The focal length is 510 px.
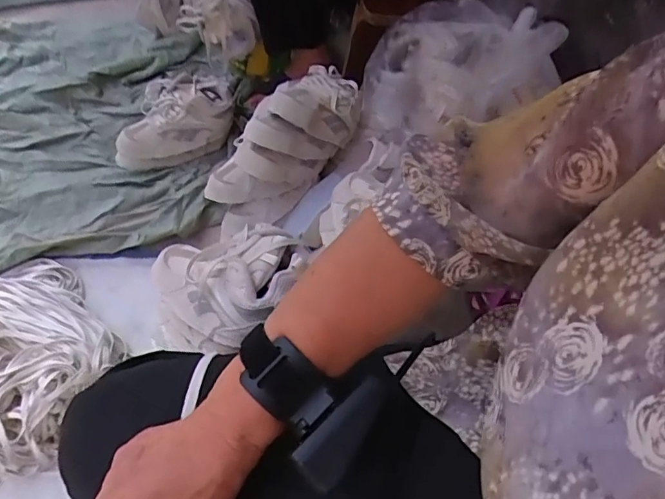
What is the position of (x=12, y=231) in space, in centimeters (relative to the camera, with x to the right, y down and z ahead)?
(-56.4, -3.1, 89.4)

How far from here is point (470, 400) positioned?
12.46 inches

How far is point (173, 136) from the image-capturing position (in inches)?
40.65

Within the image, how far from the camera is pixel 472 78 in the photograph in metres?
0.93

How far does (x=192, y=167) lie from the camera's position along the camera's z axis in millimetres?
1062

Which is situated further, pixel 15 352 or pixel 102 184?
pixel 102 184

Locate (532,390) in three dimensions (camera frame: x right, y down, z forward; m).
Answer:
(0.089, 0.063, 0.227)

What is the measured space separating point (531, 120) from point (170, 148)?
35.91 inches

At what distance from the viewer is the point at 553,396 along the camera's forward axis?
21.5 cm

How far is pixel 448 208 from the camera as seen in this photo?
0.850ft

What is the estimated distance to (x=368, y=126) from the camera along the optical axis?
3.279 feet

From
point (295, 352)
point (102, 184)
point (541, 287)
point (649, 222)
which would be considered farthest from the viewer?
point (102, 184)

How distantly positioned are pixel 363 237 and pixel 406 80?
2.638ft

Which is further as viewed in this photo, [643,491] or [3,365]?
[3,365]

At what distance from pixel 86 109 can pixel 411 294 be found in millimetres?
1051

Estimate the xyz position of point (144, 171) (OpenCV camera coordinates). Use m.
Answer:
(-0.388, -0.161, 1.044)

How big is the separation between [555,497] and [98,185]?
97.2 centimetres

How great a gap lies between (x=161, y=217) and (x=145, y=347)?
25.0cm

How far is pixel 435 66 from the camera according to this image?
0.97 meters

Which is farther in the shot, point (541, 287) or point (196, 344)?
point (196, 344)

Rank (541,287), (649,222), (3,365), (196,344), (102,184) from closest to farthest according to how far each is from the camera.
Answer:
(649,222), (541,287), (196,344), (3,365), (102,184)

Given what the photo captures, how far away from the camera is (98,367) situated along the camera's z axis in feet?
2.38

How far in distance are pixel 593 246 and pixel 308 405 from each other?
17.7 cm
